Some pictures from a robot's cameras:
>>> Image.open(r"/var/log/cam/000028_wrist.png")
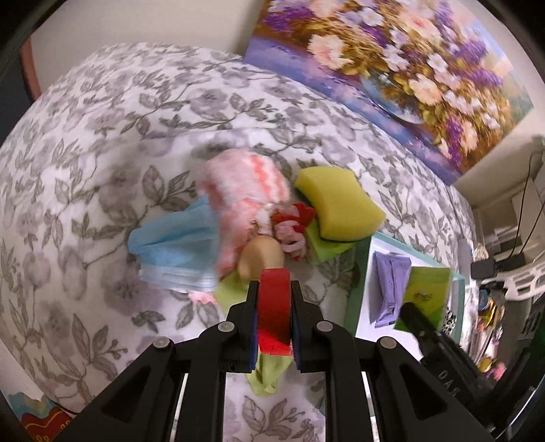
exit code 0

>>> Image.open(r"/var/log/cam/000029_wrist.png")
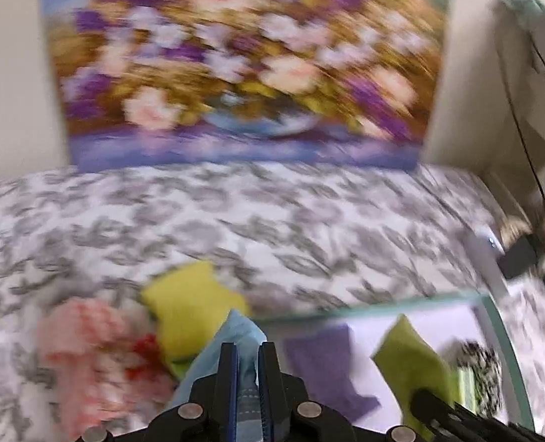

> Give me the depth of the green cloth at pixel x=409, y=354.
170 millimetres.
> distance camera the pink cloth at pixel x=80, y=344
189 millimetres.
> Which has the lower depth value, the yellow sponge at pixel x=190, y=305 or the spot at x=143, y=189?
The yellow sponge at pixel x=190, y=305.
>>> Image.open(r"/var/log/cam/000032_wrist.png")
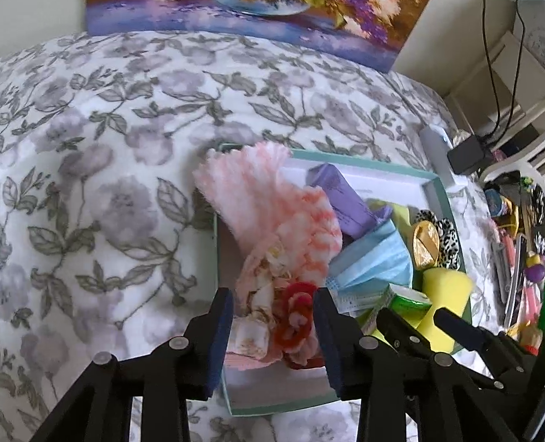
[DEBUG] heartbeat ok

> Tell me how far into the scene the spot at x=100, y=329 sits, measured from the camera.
172 millimetres.
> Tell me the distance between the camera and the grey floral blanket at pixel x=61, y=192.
202 millimetres.
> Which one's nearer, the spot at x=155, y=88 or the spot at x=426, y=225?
The spot at x=426, y=225.
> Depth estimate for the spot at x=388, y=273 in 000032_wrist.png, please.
216 millimetres.
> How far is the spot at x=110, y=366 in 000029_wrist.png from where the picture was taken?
213 millimetres.
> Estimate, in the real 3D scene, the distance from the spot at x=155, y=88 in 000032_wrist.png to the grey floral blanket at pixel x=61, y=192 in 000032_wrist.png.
168 millimetres.
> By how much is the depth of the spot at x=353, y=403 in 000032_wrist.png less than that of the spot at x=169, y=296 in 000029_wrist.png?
58 millimetres.
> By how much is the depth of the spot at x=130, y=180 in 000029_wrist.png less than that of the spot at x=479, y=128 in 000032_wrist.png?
164 millimetres.
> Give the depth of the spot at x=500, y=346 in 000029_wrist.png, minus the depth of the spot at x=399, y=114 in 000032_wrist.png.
-114 millimetres.
